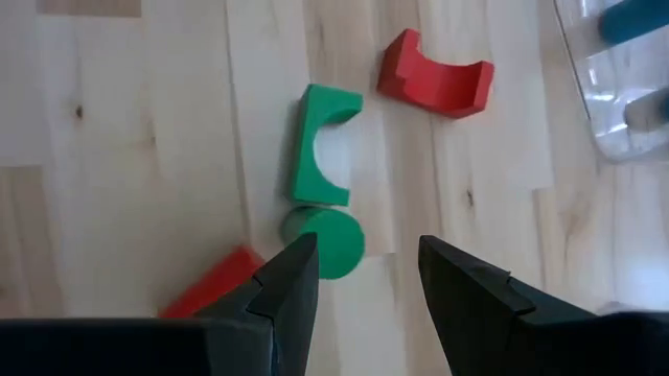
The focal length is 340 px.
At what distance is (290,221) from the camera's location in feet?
0.585

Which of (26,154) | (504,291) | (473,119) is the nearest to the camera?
(504,291)

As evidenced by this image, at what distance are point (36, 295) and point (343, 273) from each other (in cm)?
15.2

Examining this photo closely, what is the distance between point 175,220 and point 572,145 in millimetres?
279

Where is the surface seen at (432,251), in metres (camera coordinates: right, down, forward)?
(0.025, 0.017, 0.092)

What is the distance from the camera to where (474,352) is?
2.80 inches

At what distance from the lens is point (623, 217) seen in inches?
10.56

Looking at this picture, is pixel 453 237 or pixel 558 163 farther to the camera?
pixel 558 163

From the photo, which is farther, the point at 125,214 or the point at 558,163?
the point at 558,163

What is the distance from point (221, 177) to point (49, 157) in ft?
0.266

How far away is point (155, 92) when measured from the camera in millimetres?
178

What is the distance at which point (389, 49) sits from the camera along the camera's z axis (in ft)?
0.681

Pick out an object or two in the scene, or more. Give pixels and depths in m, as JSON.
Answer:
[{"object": "red arch", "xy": [434, 76], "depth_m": 0.212}, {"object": "green arch", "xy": [304, 157], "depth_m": 0.171}, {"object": "red block", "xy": [214, 282], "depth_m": 0.166}, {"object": "upright green cylinder", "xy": [326, 240], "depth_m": 0.142}]

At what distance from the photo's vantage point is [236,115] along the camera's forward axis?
0.622 feet

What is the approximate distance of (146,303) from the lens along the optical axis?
0.577 ft

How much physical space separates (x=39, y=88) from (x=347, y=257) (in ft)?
0.563

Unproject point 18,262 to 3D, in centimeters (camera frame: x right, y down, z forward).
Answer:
(-15.6, 3.5, 16.1)

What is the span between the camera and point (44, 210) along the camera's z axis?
164 mm
